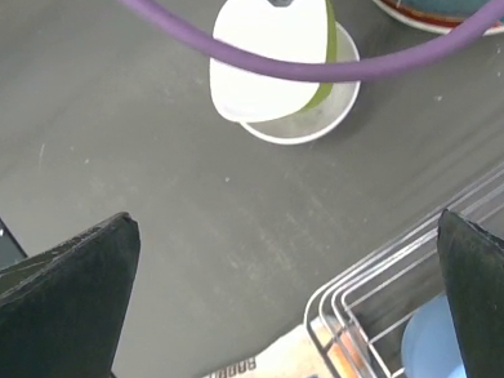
If this image were displayed mirrored, would the light blue cup @ (431, 354) show up on the right or left half? left
Where, left or right, would the light blue cup @ (431, 354) be in a top-bottom flipped copy of the picture? right
